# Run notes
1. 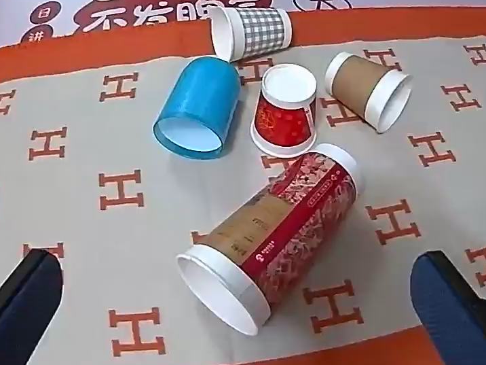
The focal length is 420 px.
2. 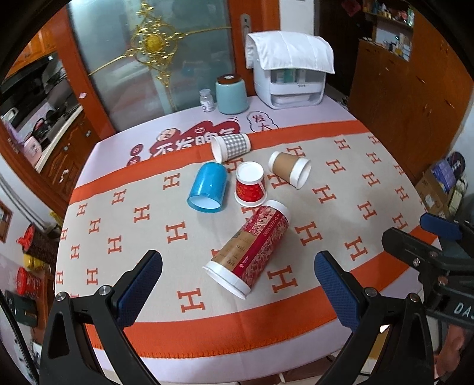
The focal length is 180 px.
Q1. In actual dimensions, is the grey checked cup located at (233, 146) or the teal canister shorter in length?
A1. the grey checked cup

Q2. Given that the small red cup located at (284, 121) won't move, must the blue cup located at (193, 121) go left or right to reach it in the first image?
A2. right

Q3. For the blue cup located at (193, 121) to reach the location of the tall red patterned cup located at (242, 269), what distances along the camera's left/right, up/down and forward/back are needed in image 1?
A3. right: 4.5 centimetres / down: 11.0 centimetres / back: 12.1 centimetres

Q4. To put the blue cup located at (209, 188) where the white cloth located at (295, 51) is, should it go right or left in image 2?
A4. right

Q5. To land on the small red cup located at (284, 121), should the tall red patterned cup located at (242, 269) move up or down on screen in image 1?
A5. up

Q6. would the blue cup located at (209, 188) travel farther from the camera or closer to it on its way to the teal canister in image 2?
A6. farther

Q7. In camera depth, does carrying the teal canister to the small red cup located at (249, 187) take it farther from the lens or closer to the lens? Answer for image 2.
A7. closer

